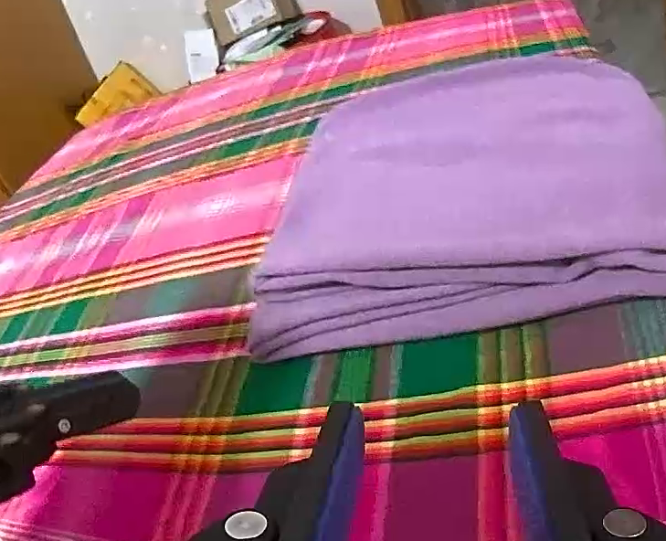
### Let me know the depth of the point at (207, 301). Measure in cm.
Roughly 33.7 centimeters.

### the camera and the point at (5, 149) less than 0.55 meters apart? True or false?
False.

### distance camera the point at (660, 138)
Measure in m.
Estimated at 0.241 meters.

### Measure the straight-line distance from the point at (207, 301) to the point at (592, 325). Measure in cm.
That's roughly 21.9 centimeters.

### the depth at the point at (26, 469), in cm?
Around 16.1 centimeters.

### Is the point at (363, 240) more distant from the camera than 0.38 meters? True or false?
False.

